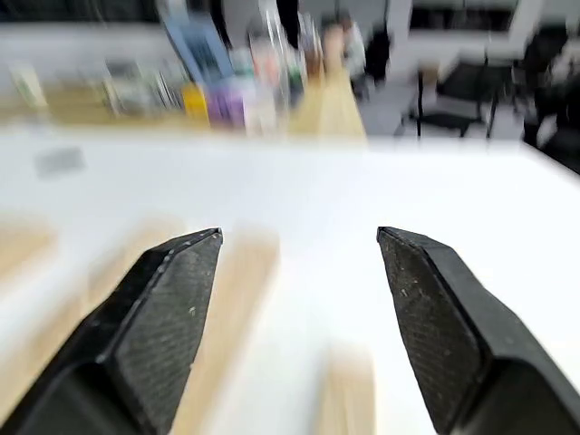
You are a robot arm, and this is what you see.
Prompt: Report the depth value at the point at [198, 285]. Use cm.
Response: Along the camera's viewing axis, the point at [198, 285] is 8.2 cm out.

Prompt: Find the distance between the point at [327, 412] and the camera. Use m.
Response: The range from the camera to the point at [327, 412] is 0.123 m.

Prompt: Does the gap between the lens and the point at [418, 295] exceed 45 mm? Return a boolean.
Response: true

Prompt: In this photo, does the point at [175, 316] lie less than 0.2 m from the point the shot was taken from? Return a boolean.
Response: true

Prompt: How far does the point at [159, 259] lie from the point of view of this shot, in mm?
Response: The point at [159, 259] is at a depth of 69 mm.

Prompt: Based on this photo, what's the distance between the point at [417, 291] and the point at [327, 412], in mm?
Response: Measured point to point, the point at [417, 291] and the point at [327, 412] are 86 mm apart.

